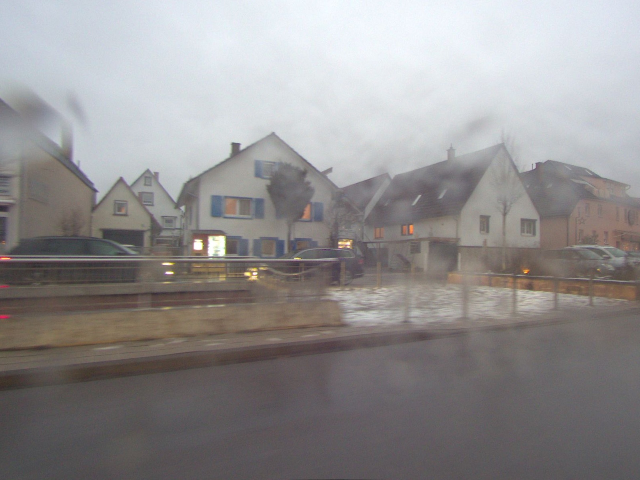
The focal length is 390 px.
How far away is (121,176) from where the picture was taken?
33.7m

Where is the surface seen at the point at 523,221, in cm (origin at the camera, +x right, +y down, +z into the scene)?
(1639, -140, 3099)

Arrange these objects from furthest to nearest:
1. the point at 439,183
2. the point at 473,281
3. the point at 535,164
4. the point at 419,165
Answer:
the point at 535,164
the point at 419,165
the point at 439,183
the point at 473,281

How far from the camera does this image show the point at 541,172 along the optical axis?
4403 centimetres

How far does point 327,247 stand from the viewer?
80.7 ft

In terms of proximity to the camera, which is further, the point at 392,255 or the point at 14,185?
the point at 392,255

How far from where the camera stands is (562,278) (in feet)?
39.6

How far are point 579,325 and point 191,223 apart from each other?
22861 mm

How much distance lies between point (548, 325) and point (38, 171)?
2275 cm

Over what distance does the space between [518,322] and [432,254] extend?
19881mm

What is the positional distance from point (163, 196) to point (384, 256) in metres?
29.4

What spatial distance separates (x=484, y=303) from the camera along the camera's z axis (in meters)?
9.71

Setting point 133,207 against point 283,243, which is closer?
point 283,243

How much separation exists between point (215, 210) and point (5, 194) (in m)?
9.04

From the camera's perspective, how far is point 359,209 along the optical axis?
40.7 meters

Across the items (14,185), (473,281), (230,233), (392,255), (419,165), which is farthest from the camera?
(419,165)

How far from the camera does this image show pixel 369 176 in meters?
44.7

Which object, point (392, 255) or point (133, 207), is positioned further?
point (133, 207)

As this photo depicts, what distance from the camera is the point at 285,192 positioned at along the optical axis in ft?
69.8

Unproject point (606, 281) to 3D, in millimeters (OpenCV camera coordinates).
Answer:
(8266, 1145, 10953)

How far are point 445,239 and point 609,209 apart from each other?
2468cm

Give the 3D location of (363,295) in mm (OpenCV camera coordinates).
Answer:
(1261, 1559, 11434)

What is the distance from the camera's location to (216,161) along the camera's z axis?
22.1m
